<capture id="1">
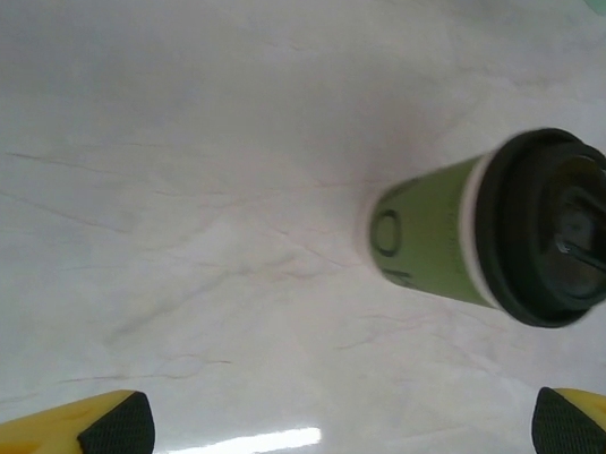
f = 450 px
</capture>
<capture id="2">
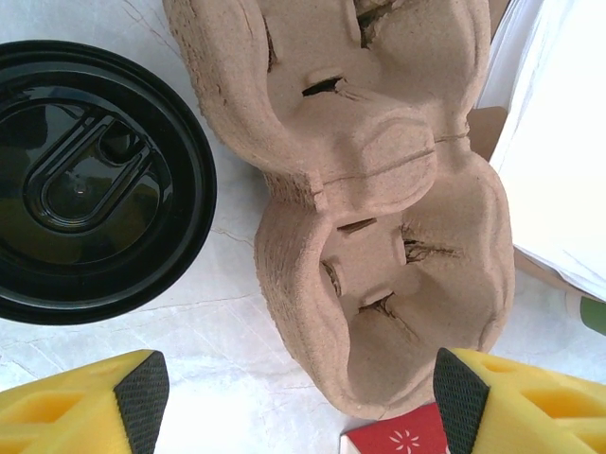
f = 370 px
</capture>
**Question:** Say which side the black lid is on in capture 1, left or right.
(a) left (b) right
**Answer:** b

